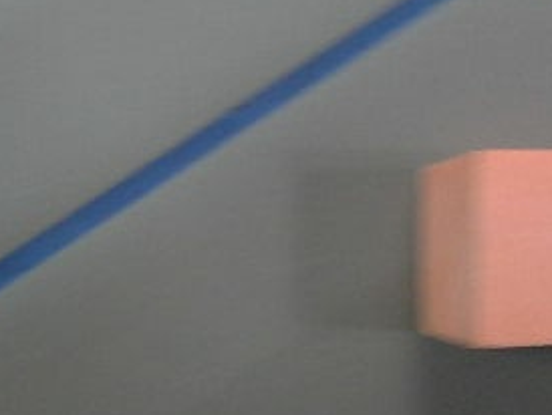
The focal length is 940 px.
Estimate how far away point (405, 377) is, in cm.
32.1
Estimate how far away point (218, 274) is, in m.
0.320
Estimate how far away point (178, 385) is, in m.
0.317
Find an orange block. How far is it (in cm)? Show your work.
Position in the image: (540, 240)
Endpoints: (541, 150), (541, 345)
Size in pixels = 345 - 150 = 195 px
Real size: about 5.8 cm
Depth = focal length * real size / size in pixels = 940 * 5.8 / 195 = 28.0 cm
